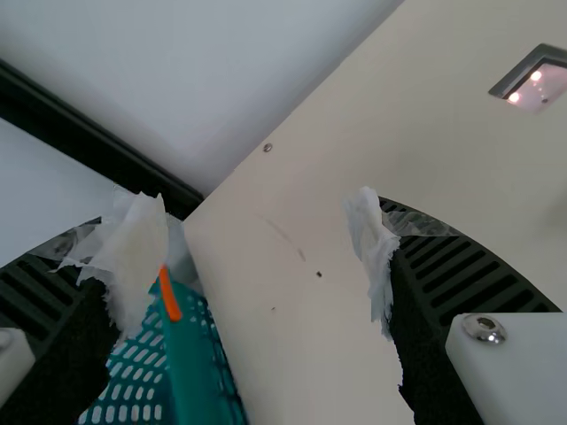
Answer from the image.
Quick check: how far is the spot at (446, 210) from the spot at (166, 144) in cm?
About 37.7 cm
How far back from the lens is the spot at (219, 87) in cm?
About 48.0 cm
How much distance separates the camera from the spot at (512, 350) in cm?
About 6.2 cm
which one is more distant the spot at (182, 20) or the spot at (166, 144)
The spot at (166, 144)
Report the depth value at the spot at (75, 370). (in cm)
About 8.0 cm
